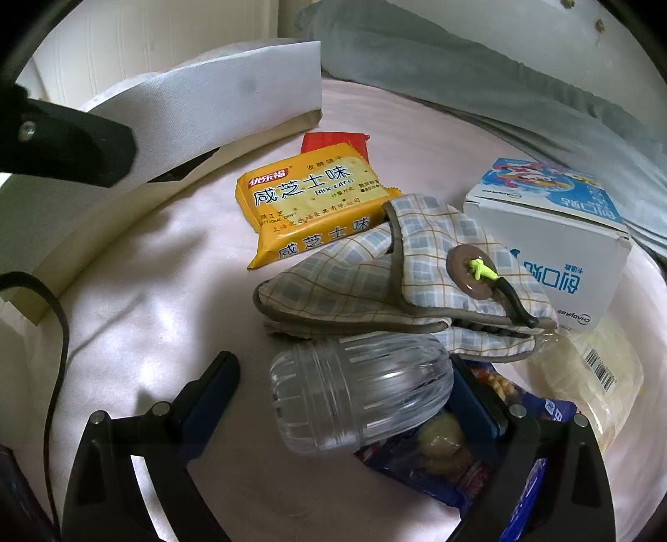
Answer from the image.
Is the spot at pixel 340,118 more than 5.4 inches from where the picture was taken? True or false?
true
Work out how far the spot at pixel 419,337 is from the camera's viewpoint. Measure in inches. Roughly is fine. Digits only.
3
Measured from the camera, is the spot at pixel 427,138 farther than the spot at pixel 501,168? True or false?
true
